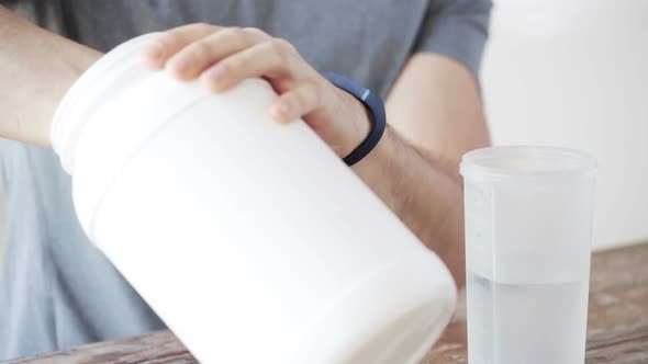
Question: How far back from the lens is the wristband located at (373, 117)?
Answer: 945 millimeters.

Question: What's the range from the camera to the point at (525, 159)?
Answer: 875 millimeters.

Question: I want to know how far the point at (42, 111) is from the camera.
Answer: 887 millimeters.

Question: How far away from the viewer does the point at (193, 81) sit?
Answer: 767 millimeters.

Question: how far away is the point at (554, 156) from the camera in this shot
Answer: 867 millimeters.

Question: What's the length of the vector from the wristband located at (373, 117) to the point at (554, 156)?
Answer: 152 millimeters.

